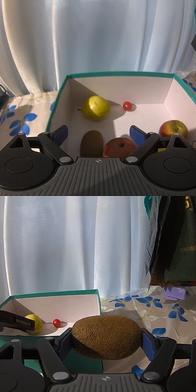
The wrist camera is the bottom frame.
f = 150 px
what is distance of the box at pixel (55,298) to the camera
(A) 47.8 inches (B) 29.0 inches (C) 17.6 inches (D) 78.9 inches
C
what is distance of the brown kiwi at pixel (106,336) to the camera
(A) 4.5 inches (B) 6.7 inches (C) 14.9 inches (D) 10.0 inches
A
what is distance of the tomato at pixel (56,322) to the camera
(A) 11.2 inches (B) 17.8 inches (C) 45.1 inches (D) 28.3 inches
B
